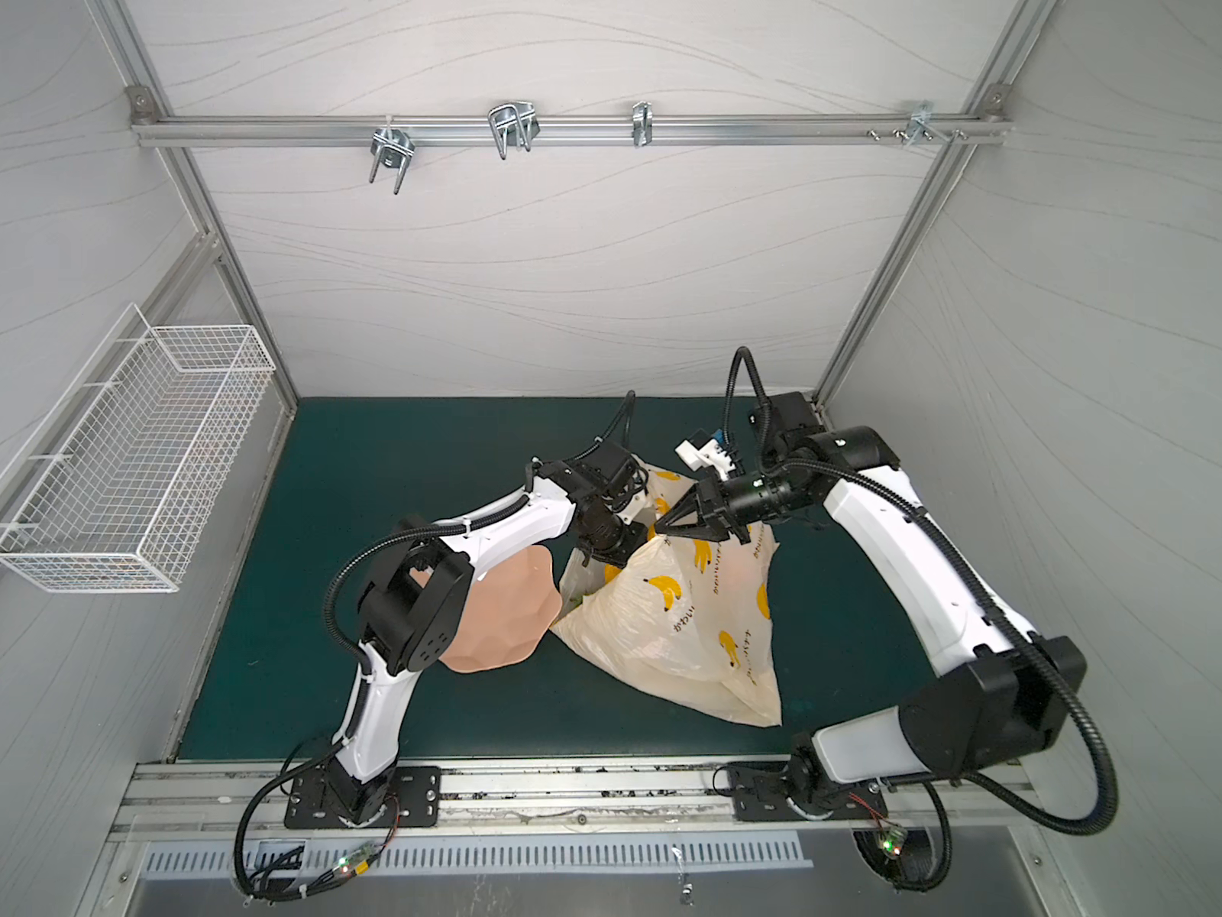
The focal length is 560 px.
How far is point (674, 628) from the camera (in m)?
0.715
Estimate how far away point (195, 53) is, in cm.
78.9
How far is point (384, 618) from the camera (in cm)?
53.4
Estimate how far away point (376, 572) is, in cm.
54.8
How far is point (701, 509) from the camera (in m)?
0.646
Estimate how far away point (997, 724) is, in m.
0.420
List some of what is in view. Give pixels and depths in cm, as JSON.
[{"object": "small metal bracket", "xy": [642, 127], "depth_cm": 80.2}, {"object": "white vent grille strip", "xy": [323, 856], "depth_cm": 71.1}, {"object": "white wire basket", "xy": [121, 479], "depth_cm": 70.4}, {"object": "aluminium base rail", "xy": [163, 801], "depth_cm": 76.1}, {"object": "aluminium crossbar rail", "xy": [148, 130], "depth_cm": 79.3}, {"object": "metal bolt clamp", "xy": [920, 124], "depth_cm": 78.7}]
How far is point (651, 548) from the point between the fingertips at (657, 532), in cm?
2.4
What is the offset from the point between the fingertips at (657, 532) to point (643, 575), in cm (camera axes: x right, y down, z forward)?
-1.8, 5.6, -0.2
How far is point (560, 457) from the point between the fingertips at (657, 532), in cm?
15.8
